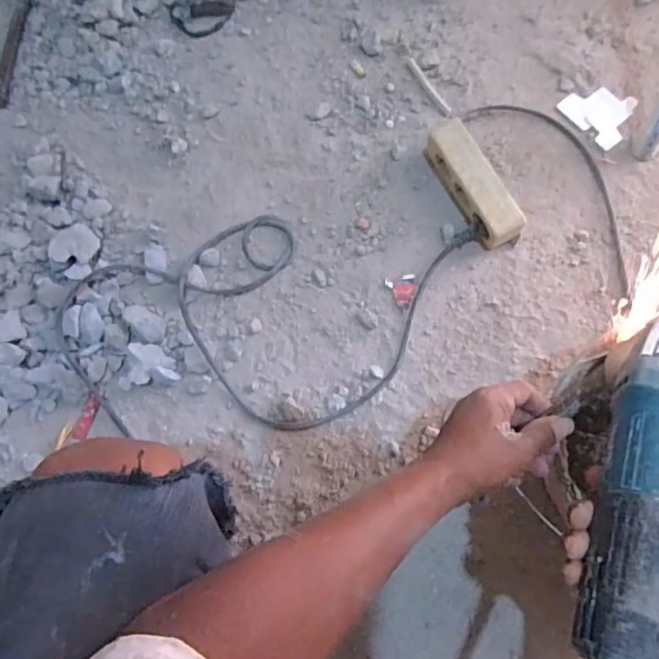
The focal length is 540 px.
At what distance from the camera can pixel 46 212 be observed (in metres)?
0.67

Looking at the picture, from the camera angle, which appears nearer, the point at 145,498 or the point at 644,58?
the point at 145,498

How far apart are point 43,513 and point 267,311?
40.3cm

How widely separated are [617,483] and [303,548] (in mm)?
203

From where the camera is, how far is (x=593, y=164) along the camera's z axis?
0.71m

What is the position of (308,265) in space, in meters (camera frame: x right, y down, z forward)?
(-0.026, -0.081, 0.667)

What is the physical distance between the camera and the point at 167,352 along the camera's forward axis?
2.065 ft

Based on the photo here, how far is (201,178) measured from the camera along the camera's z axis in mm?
700

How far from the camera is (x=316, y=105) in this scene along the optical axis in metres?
0.72

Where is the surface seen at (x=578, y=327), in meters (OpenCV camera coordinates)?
(0.298, -0.003, 0.648)

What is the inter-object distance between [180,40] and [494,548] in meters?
0.78

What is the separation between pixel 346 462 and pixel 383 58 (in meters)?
0.55

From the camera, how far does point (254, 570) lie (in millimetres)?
280

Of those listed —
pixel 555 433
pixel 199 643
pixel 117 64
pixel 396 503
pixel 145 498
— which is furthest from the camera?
pixel 117 64

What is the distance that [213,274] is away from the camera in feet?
2.17

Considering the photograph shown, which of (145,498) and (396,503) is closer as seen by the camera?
(145,498)

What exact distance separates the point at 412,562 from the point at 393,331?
0.834 ft

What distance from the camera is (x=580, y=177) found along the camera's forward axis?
0.70 meters

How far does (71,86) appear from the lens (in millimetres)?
732

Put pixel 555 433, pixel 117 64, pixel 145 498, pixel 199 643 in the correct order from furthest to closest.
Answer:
pixel 117 64 → pixel 555 433 → pixel 145 498 → pixel 199 643

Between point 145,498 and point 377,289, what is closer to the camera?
point 145,498

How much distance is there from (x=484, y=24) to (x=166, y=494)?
0.78 m

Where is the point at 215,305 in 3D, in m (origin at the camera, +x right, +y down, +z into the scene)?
(-0.139, -0.030, 0.650)
